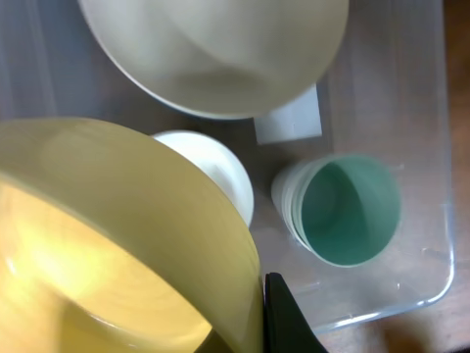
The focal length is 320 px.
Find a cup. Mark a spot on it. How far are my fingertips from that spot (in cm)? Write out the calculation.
Where the fingertips would meet: at (260, 290), depth: about 9.5 cm
Cup: at (336, 195), depth: about 31.8 cm
Ahead = object depth - fingertip depth = 31.8 - 9.5 = 22.3 cm
Right of the fingertips: about 7.3 cm
Down from the fingertips: about -1.6 cm
Total distance = sqrt(ahead^2 + right^2 + down^2) = sqrt(22.3^2 + 7.3^2 + (-1.6)^2) = 23.5 cm
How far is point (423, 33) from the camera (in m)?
0.36
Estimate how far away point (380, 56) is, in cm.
35.6
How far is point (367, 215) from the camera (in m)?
0.26
